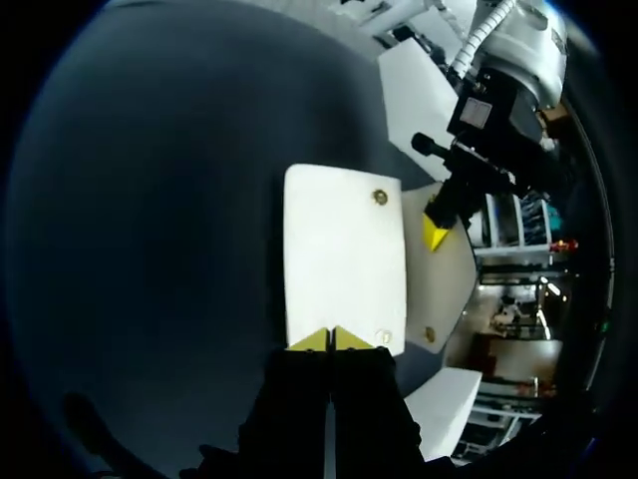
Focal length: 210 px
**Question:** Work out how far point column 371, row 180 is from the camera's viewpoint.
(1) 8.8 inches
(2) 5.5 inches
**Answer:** 1

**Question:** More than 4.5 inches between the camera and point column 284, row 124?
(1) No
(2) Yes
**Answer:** 2

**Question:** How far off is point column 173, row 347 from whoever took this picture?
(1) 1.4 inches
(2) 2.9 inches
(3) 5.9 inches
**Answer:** 3

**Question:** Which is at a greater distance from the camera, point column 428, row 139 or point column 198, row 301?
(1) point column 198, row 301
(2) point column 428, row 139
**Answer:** 1

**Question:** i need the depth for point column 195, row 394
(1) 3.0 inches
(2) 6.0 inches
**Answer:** 2

